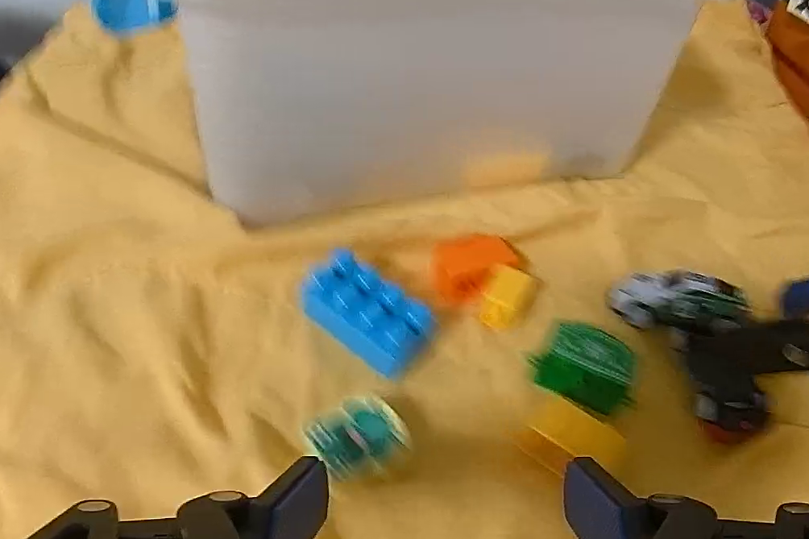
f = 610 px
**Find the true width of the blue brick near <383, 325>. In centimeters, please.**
2.8 cm

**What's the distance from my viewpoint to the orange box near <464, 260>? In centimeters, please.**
24.4 cm

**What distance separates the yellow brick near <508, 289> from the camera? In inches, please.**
9.2 in

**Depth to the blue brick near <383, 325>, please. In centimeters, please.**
21.1 cm

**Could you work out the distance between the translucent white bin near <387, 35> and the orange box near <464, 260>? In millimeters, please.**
95 mm

